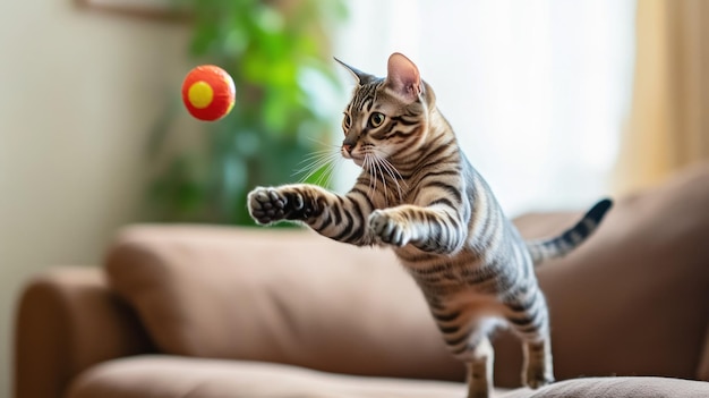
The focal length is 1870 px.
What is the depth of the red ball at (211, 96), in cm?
160.8
